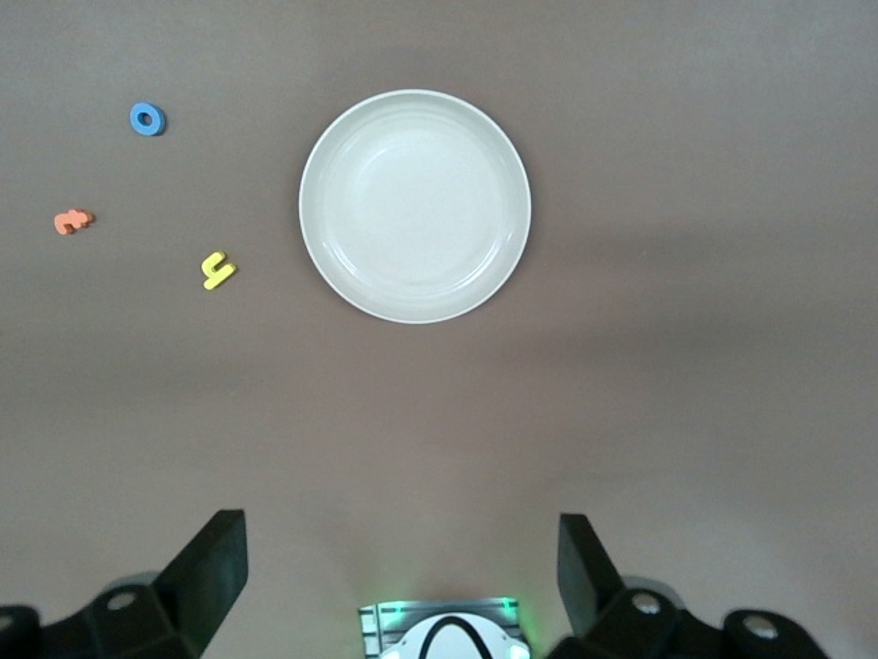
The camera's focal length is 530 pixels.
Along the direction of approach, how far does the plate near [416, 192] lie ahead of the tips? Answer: 12.7 inches
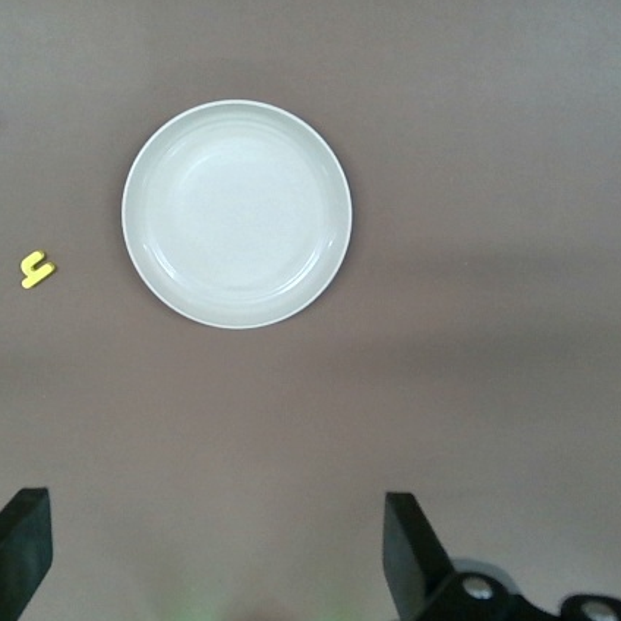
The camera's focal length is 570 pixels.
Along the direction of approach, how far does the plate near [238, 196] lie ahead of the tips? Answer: 14.0 inches
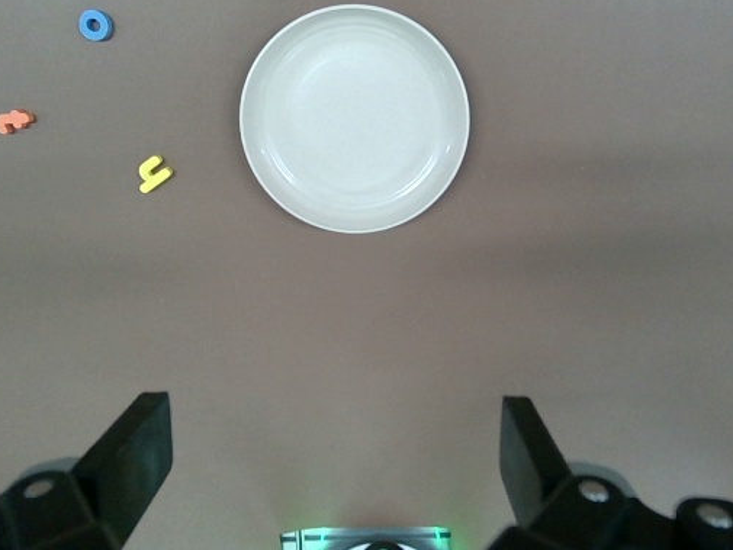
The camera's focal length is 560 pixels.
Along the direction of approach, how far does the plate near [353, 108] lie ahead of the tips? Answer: 13.9 inches
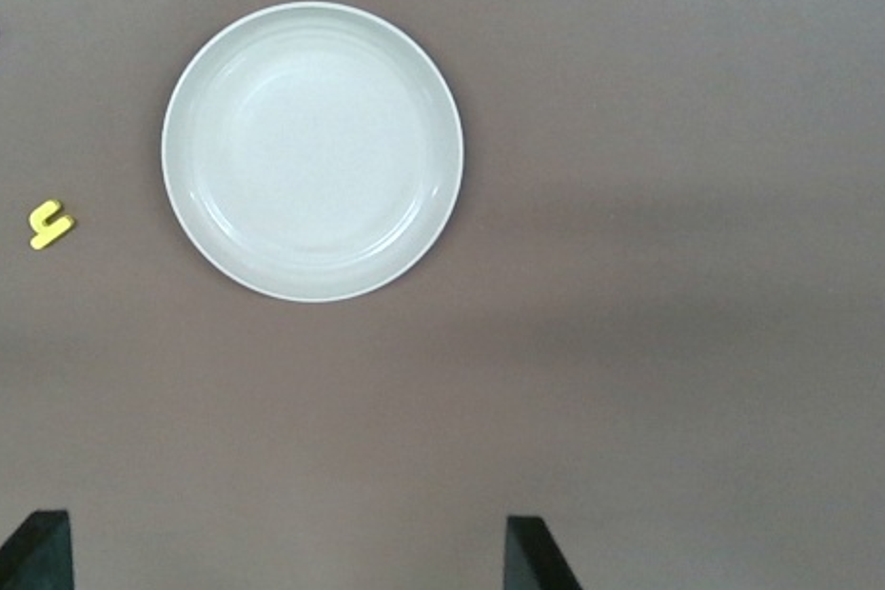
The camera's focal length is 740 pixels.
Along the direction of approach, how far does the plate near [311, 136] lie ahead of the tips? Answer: 13.9 inches
